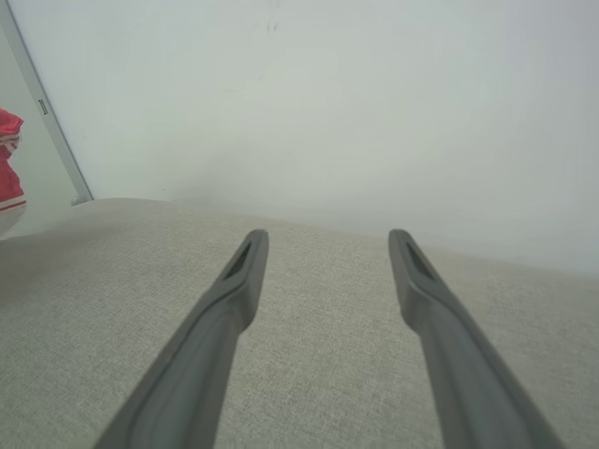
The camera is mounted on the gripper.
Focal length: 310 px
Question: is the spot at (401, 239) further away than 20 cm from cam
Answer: no

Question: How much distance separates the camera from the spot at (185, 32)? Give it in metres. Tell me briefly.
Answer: From the viewpoint of this photo, the spot at (185, 32) is 0.547 m away.

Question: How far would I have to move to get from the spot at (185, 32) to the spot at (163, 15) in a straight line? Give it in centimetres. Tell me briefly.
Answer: The spot at (185, 32) and the spot at (163, 15) sit about 5.4 cm from each other.

